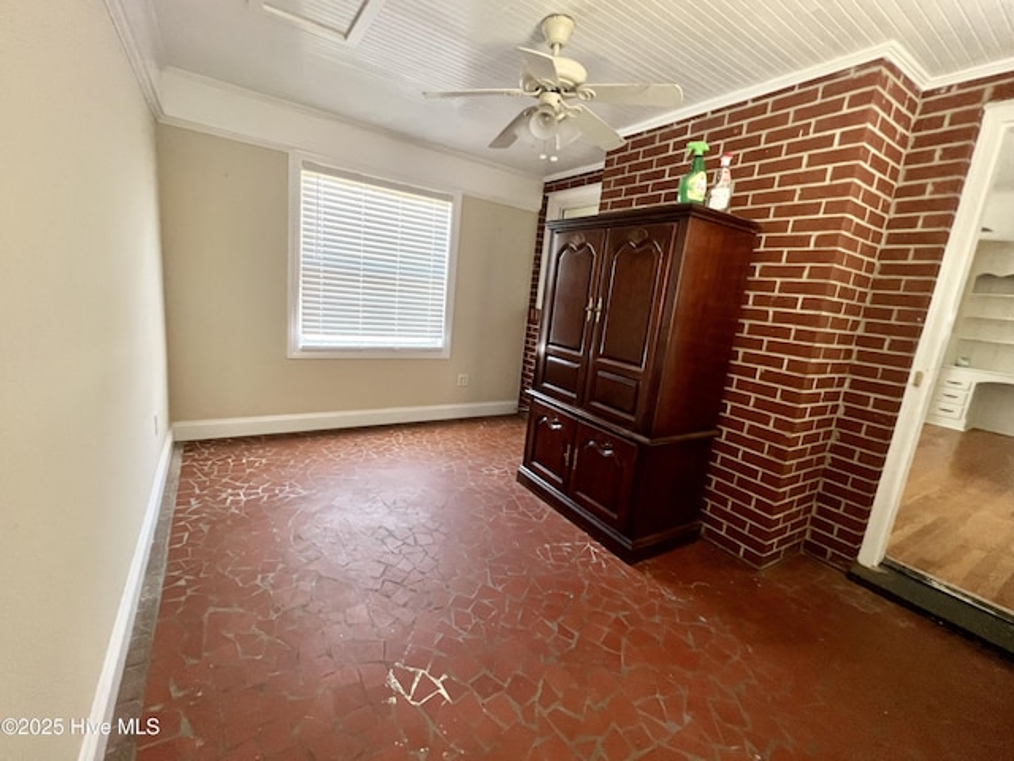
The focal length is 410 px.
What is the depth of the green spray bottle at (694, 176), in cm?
202.1
